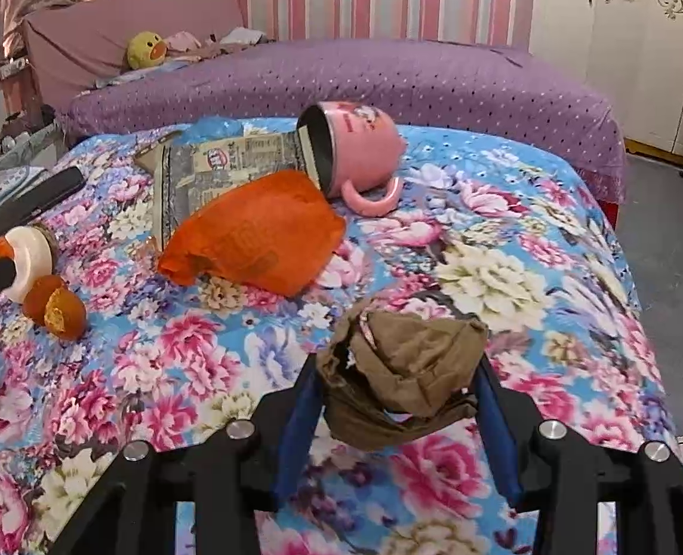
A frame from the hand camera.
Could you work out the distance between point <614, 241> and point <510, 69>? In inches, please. About 39.4in.
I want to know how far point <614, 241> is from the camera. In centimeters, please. About 30.3cm.
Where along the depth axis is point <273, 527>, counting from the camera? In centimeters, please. About 11.3cm.
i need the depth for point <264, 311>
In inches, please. About 7.9in.
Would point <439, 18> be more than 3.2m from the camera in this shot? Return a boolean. False
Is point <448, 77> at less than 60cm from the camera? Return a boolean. False
